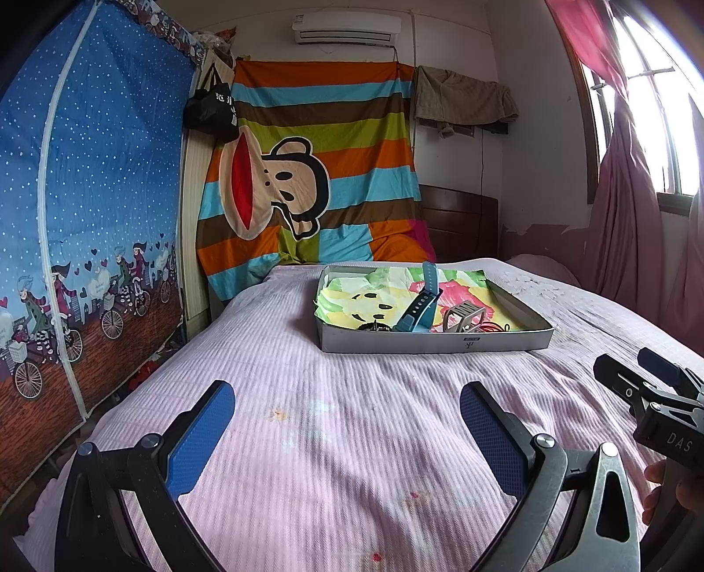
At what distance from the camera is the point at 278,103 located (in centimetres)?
134.1

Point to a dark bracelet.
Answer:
(374, 326)

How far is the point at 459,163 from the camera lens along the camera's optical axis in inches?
63.91

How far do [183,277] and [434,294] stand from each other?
4.260 ft

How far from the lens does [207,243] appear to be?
127.9 cm

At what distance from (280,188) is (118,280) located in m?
1.035

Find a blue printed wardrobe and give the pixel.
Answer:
(84, 211)

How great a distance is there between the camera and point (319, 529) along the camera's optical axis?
0.363ft

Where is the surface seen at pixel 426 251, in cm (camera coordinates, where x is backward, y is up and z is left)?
(-144.2, 30.5, -43.8)

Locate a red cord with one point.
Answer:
[496, 328]

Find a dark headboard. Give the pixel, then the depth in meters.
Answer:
(462, 225), 1.707 meters

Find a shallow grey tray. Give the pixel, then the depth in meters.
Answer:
(436, 342), 0.305 meters

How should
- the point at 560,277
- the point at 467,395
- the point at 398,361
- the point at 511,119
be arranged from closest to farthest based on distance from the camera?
the point at 467,395, the point at 398,361, the point at 560,277, the point at 511,119

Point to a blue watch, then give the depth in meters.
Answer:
[420,306], 0.311 meters

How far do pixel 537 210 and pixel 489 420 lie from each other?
177.7 centimetres

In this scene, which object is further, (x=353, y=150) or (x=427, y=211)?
(x=427, y=211)

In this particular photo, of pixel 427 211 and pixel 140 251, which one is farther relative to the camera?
pixel 427 211

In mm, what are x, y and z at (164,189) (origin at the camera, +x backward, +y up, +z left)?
(-832, 470, 735)

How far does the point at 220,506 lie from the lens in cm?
10.6

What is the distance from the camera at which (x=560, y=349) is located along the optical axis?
30.8 cm

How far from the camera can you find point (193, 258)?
4.140 feet

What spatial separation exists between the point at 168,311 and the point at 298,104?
4.771 feet

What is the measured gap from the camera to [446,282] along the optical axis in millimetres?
523
